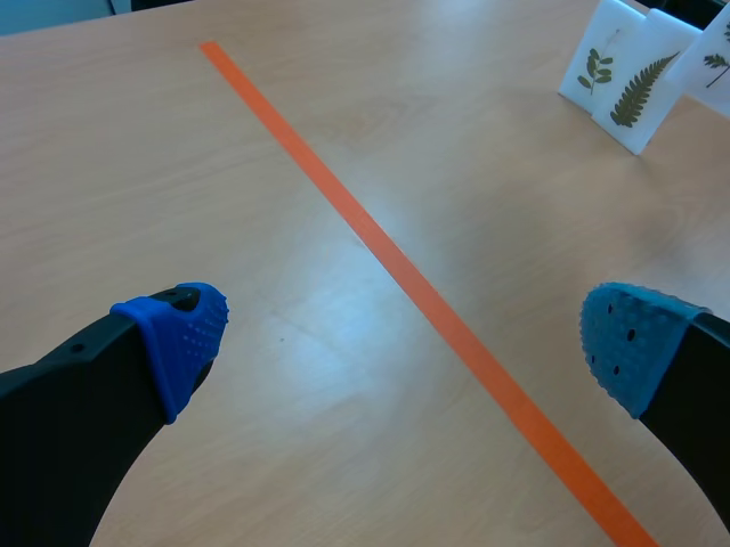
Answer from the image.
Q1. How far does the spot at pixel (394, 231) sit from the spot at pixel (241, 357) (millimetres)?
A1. 142 mm or so.

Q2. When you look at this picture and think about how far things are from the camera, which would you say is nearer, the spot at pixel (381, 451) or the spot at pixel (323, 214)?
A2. The spot at pixel (381, 451), it seems.

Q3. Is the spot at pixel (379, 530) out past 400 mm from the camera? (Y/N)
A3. N

